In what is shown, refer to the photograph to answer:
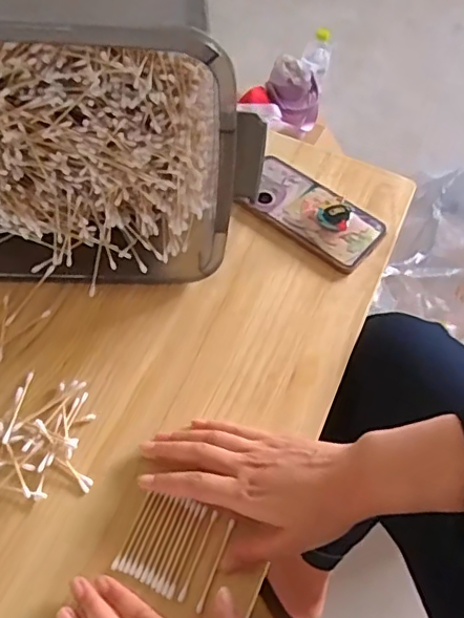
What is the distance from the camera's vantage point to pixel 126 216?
1.929ft

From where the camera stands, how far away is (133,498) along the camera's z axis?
0.466 metres

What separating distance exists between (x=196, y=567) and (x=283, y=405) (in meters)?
0.156

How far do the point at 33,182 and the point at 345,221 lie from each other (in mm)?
312

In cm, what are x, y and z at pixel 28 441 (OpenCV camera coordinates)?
(-16.8, 10.9, 47.6)

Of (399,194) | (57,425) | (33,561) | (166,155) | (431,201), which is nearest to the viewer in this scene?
(33,561)

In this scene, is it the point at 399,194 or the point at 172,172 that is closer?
the point at 172,172

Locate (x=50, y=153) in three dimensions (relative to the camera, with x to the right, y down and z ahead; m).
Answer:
(-0.167, -0.143, 0.531)

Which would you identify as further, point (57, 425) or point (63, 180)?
point (63, 180)

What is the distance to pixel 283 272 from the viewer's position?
23.38 inches

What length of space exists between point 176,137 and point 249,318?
0.179 m

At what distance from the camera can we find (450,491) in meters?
0.378

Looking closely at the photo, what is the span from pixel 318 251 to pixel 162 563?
0.330 metres

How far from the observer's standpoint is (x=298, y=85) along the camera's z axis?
121.4cm

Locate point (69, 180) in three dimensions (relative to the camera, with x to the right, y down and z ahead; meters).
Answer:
(-0.153, -0.121, 0.547)

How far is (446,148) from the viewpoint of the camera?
161.1cm

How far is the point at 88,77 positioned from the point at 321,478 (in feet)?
1.259

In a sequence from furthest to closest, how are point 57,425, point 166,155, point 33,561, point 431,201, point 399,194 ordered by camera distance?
point 431,201
point 399,194
point 166,155
point 57,425
point 33,561

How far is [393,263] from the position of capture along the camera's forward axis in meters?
1.061

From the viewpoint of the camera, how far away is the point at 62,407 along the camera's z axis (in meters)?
0.497

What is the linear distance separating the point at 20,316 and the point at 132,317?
10.6cm

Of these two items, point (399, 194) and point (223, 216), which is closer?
point (223, 216)

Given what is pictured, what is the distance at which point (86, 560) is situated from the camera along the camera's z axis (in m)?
0.439
